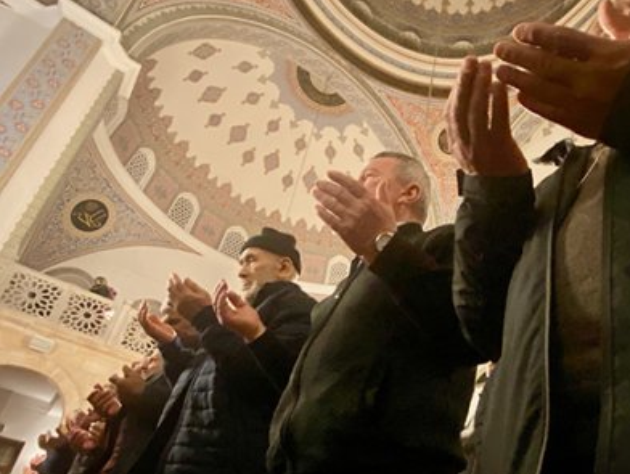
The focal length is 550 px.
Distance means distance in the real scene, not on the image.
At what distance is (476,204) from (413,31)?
10333 mm

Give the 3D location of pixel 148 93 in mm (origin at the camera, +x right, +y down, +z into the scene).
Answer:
(-2942, -2523, 11270)

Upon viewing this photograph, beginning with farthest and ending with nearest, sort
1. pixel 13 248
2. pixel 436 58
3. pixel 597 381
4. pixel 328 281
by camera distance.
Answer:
pixel 328 281 → pixel 436 58 → pixel 13 248 → pixel 597 381

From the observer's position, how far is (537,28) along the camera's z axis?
71 cm

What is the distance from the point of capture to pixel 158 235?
39.1 feet

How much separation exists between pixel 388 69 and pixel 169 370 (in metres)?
8.83

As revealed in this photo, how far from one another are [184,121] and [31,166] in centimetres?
498

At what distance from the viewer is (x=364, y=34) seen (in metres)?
10.3

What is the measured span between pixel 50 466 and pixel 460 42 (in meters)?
9.02

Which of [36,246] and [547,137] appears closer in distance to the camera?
[547,137]

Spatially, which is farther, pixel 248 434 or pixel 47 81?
pixel 47 81

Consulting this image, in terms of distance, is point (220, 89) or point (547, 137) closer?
point (547, 137)

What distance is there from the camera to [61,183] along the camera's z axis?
1053 cm

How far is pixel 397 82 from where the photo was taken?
10407 millimetres

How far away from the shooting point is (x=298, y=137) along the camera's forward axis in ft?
41.5

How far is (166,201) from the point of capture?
12089 mm

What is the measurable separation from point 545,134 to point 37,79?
6.88 metres

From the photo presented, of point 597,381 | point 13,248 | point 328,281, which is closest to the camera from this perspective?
point 597,381

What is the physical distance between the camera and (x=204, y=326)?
1.81 m

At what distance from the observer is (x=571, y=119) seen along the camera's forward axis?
0.71 meters

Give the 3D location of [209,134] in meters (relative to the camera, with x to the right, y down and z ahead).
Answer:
(-2.06, -2.02, 12.31)

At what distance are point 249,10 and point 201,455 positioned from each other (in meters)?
9.10

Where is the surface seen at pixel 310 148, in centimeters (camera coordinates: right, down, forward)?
(1, -185, 1263)
